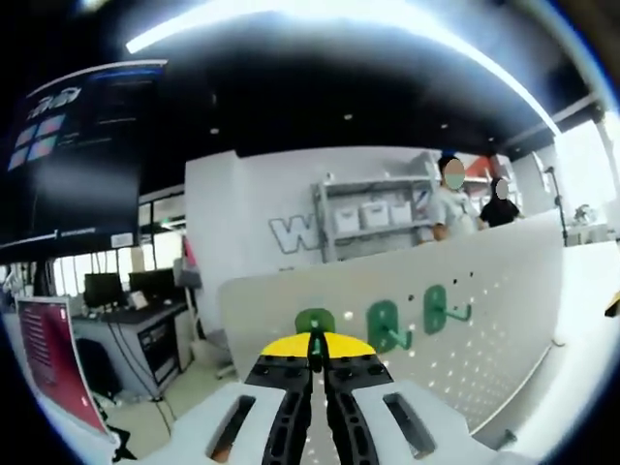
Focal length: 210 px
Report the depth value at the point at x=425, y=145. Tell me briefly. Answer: Depth: 2.79m.
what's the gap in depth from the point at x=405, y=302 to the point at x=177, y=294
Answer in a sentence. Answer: The point at x=177, y=294 is 2.18m farther back.
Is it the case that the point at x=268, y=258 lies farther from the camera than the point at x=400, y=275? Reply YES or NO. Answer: YES
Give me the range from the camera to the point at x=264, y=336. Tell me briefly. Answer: Roughly 0.13m from the viewpoint.
